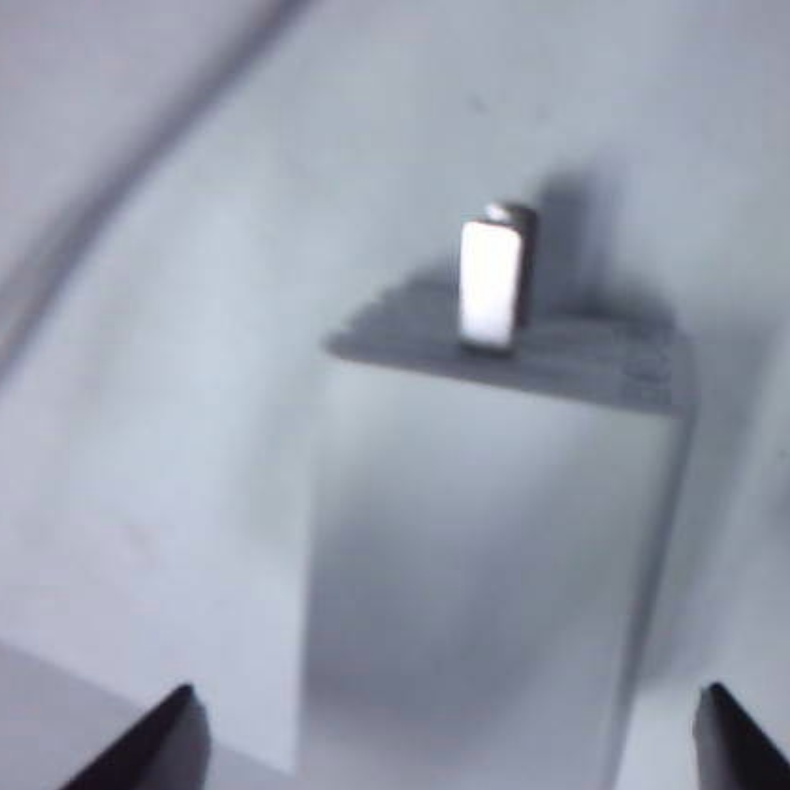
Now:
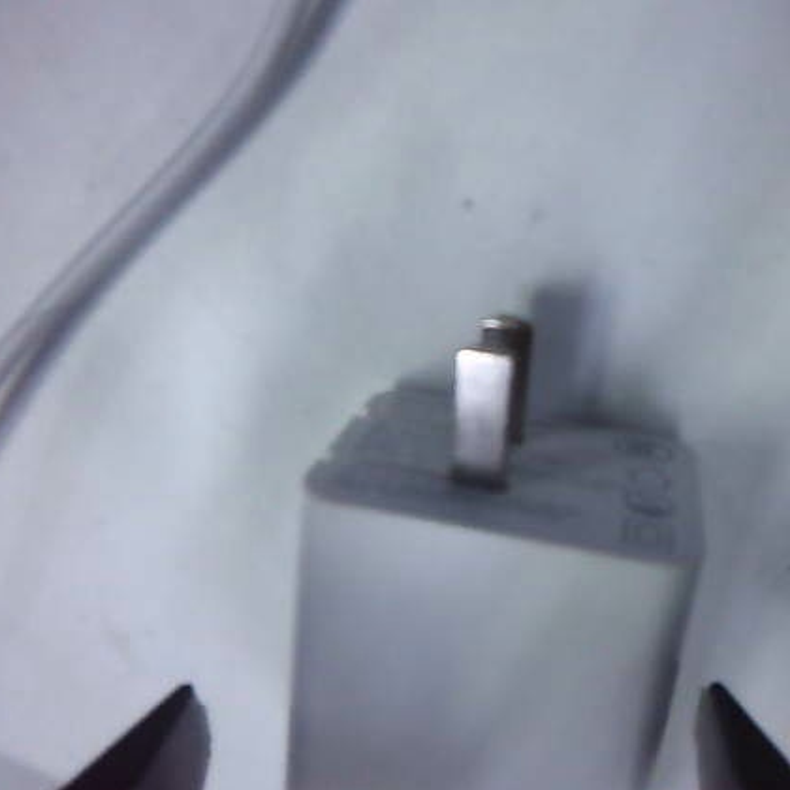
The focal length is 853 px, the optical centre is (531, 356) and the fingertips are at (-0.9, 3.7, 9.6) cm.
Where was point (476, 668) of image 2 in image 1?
[485, 516]
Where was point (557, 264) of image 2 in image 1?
[560, 160]
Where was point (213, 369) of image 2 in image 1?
[232, 268]
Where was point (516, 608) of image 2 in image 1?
[522, 458]
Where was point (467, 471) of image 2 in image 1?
[475, 344]
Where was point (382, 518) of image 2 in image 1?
[397, 374]
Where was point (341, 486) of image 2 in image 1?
[356, 349]
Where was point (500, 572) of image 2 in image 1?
[507, 423]
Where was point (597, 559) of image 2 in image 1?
[597, 409]
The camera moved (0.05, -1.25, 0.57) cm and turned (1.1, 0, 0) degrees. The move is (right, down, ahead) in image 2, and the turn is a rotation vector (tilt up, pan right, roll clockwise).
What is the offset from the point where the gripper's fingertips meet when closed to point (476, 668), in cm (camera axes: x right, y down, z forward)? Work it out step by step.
Match in image 1: (485, 516)
Lens distortion: small
Corrected for the turn = (485, 516) rotated by (-1.1, 0, 0) degrees = (485, 533)
Parallax in y = 533 − 668 = -135 px
Pixels from centre = 533 − 356 = 177 px
Depth = (focal length × move down − pixels from centre × move ahead) ÷ parallax = (853 × (-1.25) − 177 × 0.57) ÷ (-135) = (-1066.25 − 100.89) ÷ (-135) = -1167.14 ÷ (-135) = 8.6 cm
Right of the camera = (x − centre x) × depth ÷ focal length = (476 − 531) × 8.6 ÷ 853 = -0.6 cm
Down from the camera = (y − centre y) × depth ÷ focal length = (668 − 356) × 8.6 ÷ 853 = 3.1 cm
From the fingertips = (right, down, depth) − fingertips = (-0.6, 3.1, 8.6) − (-0.9, 3.7, 9.6) = (0.3, -0.6, -1.0) cm
Between the fingers? yes
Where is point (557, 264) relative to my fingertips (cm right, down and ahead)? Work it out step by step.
Match in image 1: (560, 160)
Lens distortion: small
Corrected for the turn = (560, 160) rotated by (-1.1, 0, 0) degrees = (560, 177)
Parallax in y = 177 − 264 = -87 px
Pixels from centre = 177 − 356 = -179 px
Depth = (focal length × move down − pixels from centre × move ahead) ÷ parallax = (853 × (-1.25) − (-179) × 0.57) ÷ (-87) = (-1066.25 − (-102.03)) ÷ (-87) = -964.22 ÷ (-87) = 11.1 cm
Right of the camera = (x − centre x) × depth ÷ focal length = (557 − 531) × 11.1 ÷ 853 = 0.3 cm
Down from the camera = (y − centre y) × depth ÷ focal length = (264 − 356) × 11.1 ÷ 853 = -1.2 cm
From the fingertips = (right, down, depth) − fingertips = (0.3, -1.2, 11.1) − (-0.9, 3.7, 9.6) = (1.2, -4.9, 1.5) cm
Between the fingers? no
